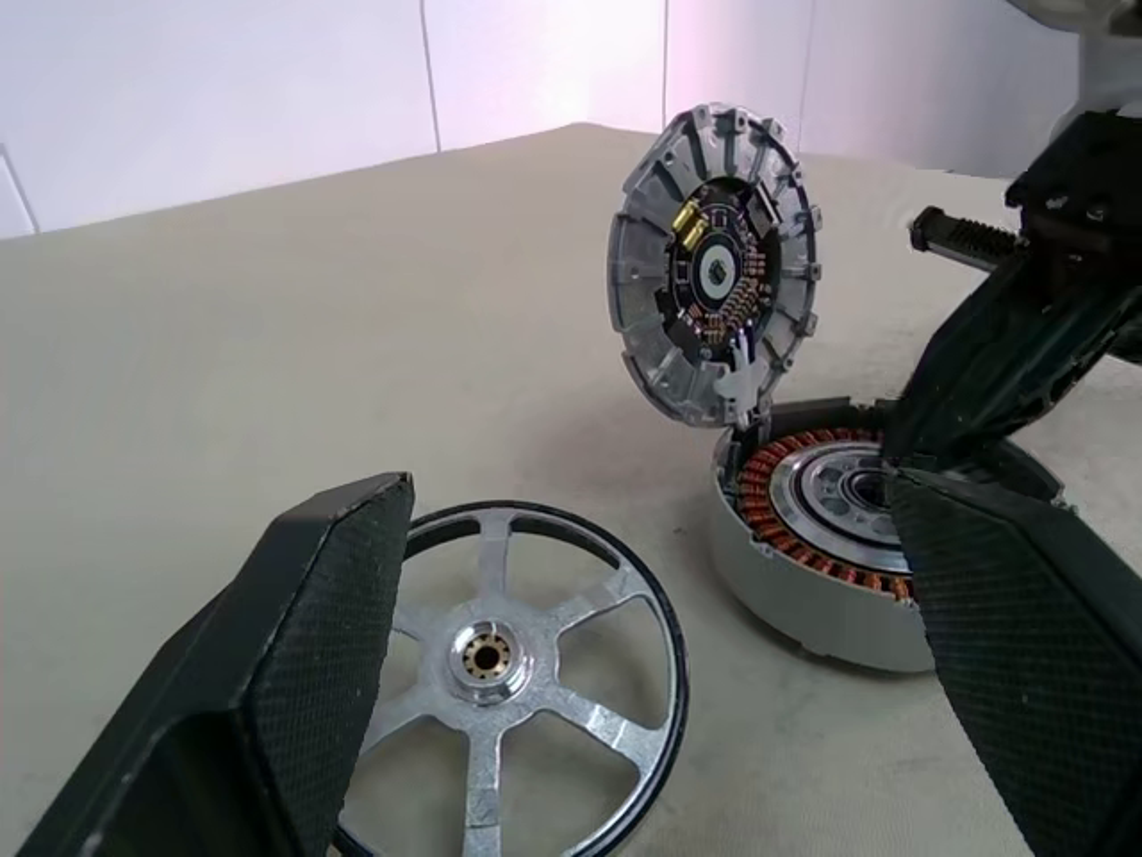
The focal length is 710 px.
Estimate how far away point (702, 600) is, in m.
0.19
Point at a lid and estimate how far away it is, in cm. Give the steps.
Pixel: (711, 257)
Endpoints: (714, 104), (714, 425)
Apparent span = 425 - 104 = 321 px
Physical span: about 8.6 cm
Depth = focal length * physical span / apparent span = 710 * 8.6 / 321 = 19.0 cm
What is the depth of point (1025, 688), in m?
0.07
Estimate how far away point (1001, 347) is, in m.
0.17
